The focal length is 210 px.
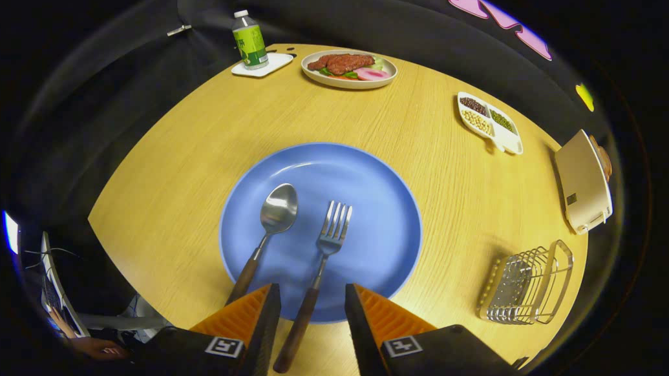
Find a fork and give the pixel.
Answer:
[331,231]

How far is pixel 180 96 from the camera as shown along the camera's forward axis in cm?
65.4

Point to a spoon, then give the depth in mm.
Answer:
(277, 211), 224 mm

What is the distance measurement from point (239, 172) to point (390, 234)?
0.21 metres

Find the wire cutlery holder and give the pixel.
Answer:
[527,284]

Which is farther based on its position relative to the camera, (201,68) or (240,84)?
(201,68)

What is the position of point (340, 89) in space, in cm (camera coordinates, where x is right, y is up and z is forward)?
(1.5, 22.1, 37.3)

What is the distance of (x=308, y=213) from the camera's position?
8.97 inches

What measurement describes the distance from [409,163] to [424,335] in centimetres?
24.7

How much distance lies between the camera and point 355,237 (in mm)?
214

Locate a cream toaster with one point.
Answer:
(582, 182)

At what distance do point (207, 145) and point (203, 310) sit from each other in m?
0.28

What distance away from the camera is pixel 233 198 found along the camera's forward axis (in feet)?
0.69

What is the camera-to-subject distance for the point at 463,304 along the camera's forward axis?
17.3 cm

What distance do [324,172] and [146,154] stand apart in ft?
1.22

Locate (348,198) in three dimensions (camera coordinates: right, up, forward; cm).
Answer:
(1.6, -1.3, 23.7)

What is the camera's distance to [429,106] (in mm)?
354

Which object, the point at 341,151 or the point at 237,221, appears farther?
the point at 341,151

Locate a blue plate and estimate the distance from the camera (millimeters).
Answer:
[375,179], 244 millimeters

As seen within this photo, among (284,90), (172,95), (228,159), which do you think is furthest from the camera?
(172,95)

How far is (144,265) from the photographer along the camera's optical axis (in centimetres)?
18.8

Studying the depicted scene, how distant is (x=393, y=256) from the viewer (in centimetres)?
19.8

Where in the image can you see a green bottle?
[249, 41]
